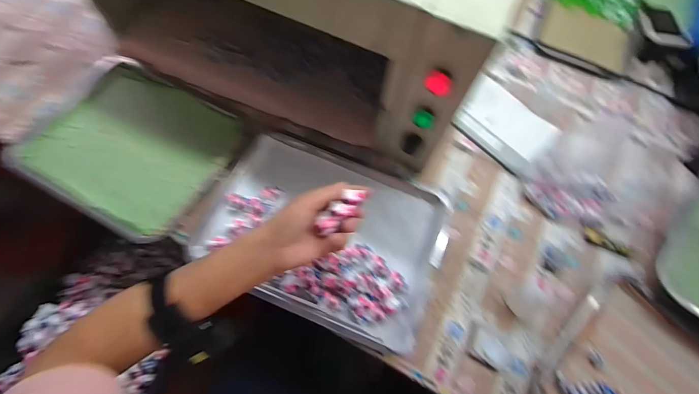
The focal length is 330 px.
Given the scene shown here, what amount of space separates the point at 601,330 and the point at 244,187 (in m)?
0.57

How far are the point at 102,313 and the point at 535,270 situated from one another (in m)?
0.56

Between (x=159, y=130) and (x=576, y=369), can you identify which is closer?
(x=576, y=369)

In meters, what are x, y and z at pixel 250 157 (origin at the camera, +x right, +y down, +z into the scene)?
(-0.161, -0.065, 0.538)

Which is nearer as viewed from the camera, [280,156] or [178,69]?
[280,156]

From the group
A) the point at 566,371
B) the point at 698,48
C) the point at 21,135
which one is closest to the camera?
the point at 566,371

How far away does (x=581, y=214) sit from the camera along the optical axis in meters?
0.53

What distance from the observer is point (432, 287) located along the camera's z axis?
1.592 ft

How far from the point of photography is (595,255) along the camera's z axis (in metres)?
0.52

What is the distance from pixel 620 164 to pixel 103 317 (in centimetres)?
78.4

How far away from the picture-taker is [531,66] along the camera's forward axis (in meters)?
0.68

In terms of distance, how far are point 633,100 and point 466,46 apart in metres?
0.52

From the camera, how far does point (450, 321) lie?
476mm

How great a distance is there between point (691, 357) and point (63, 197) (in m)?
0.93

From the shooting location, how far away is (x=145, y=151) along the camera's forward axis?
560 mm

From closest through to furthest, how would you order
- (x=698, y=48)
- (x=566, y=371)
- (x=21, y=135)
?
(x=566, y=371)
(x=21, y=135)
(x=698, y=48)

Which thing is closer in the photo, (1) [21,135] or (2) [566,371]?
(2) [566,371]

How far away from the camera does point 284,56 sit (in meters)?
0.64

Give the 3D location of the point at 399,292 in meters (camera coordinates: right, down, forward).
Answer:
(0.072, 0.136, 0.473)

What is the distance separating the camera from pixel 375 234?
524 millimetres

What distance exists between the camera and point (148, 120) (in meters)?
0.57

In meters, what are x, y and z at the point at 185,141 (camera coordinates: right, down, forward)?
(-0.282, -0.096, 0.570)

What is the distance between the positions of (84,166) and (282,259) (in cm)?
40.4
